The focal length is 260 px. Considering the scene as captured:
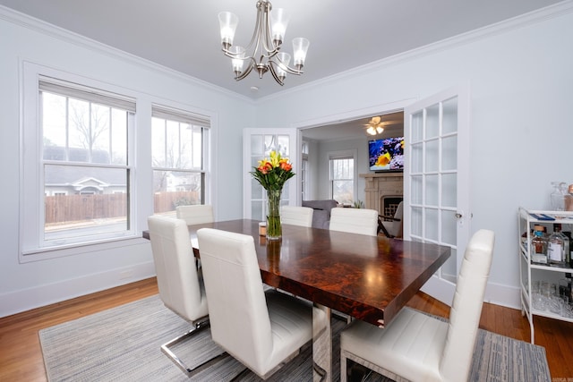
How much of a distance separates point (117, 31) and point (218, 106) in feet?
5.27

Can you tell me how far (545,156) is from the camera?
2236 millimetres

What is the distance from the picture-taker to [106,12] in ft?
7.39

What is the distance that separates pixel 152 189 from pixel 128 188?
0.87ft

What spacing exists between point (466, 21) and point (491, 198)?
1.66 meters

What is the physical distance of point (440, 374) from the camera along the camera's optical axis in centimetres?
96

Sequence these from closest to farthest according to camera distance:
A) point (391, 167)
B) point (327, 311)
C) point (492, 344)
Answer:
point (327, 311) < point (492, 344) < point (391, 167)

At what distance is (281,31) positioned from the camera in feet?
5.34

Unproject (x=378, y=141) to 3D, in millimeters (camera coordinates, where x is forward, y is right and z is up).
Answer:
(6656, 2382, 1278)

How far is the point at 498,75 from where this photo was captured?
2.43 meters

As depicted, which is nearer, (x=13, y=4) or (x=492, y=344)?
(x=492, y=344)

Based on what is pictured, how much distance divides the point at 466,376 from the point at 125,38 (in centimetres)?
367

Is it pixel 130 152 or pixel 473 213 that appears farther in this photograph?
pixel 130 152

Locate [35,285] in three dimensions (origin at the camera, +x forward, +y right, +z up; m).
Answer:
(2.44, -2.39, -0.90)

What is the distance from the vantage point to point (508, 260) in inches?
94.9

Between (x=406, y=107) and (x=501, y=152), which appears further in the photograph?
(x=406, y=107)

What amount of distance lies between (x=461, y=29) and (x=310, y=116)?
1953mm

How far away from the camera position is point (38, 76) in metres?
2.44

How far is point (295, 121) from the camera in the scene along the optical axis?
4.01m

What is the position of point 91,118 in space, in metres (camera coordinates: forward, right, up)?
(2.87, -2.18, 0.81)

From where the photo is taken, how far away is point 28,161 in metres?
2.40

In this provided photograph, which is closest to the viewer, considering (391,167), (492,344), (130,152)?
(492,344)

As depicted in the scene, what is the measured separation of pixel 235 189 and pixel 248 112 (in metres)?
1.37
